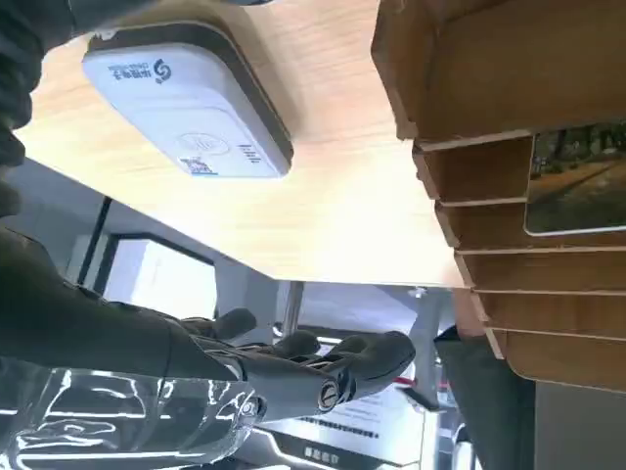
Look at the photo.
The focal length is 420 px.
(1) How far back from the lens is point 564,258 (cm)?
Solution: Looks like 16.0 cm.
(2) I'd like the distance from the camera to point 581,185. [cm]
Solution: 9.6 cm or so.
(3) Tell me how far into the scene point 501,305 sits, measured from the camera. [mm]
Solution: Somewhere near 188 mm.
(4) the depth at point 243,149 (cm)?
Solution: Somewhere near 26.3 cm.
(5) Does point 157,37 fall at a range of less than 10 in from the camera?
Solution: yep
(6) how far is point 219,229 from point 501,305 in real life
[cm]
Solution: Estimated: 40.0 cm.
